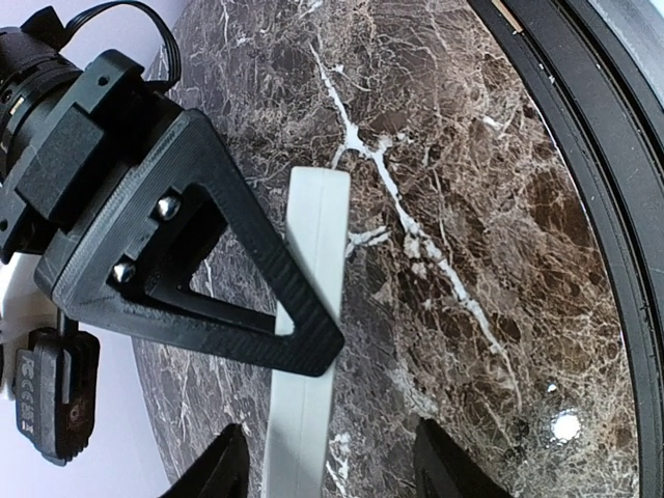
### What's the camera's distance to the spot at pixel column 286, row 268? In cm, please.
9.6 cm

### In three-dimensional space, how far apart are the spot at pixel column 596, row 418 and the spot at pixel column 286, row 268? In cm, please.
16.5 cm

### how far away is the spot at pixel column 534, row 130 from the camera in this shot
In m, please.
0.148 m

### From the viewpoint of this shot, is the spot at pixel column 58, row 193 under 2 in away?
No

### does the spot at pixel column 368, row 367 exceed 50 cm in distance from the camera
No

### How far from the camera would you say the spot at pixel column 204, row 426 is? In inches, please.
15.5 in

